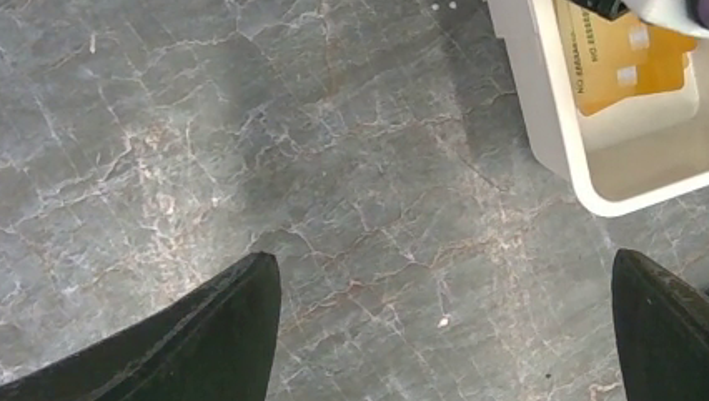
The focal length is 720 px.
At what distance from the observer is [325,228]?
29.5 centimetres

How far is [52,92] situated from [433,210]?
0.150 meters

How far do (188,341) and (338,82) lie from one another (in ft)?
0.648

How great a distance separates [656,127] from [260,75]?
0.562 ft

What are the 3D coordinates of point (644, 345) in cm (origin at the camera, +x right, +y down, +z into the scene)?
(4.9, 2.5, 11.7)

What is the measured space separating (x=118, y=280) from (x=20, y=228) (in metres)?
0.039

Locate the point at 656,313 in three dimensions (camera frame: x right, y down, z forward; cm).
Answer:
(4.8, 1.8, 10.9)

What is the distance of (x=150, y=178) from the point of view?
285 mm

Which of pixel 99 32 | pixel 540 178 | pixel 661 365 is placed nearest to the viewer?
pixel 661 365

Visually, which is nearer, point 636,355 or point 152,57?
point 636,355

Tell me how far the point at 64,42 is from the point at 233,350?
193 millimetres

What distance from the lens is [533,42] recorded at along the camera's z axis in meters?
0.240

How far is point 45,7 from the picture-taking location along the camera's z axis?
272mm

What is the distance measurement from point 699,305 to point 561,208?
0.207 meters

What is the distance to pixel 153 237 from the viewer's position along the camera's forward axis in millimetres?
289

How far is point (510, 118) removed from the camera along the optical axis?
11.69 inches

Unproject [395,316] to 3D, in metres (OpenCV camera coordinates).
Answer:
(0.018, 0.049, 0.305)

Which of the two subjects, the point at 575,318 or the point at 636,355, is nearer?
the point at 636,355

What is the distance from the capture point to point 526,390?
12.48 inches

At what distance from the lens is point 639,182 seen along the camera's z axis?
25.4 cm

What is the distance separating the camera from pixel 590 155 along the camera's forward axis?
0.296 m

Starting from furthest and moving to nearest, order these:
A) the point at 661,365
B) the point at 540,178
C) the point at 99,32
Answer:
the point at 540,178
the point at 99,32
the point at 661,365
